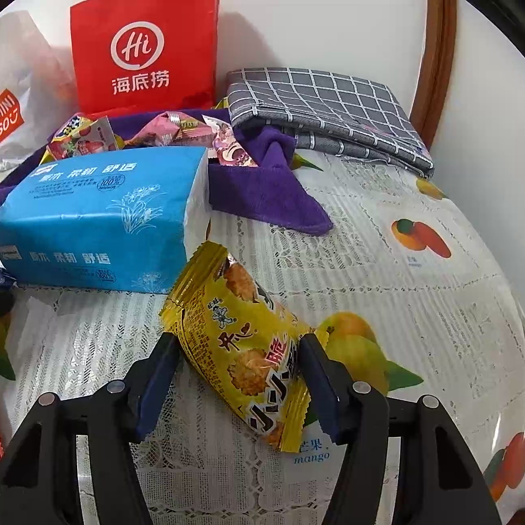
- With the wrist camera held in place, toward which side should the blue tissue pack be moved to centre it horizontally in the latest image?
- right
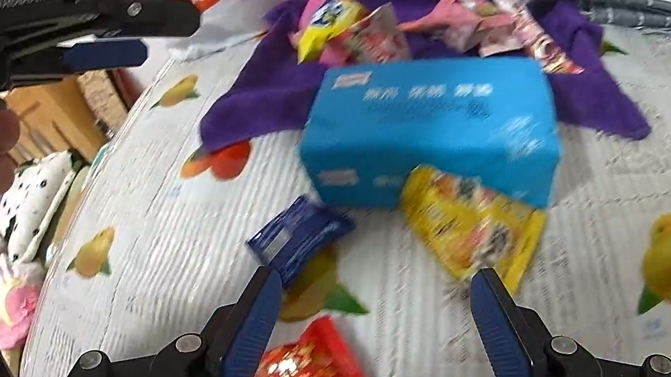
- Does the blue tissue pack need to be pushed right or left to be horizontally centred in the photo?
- left
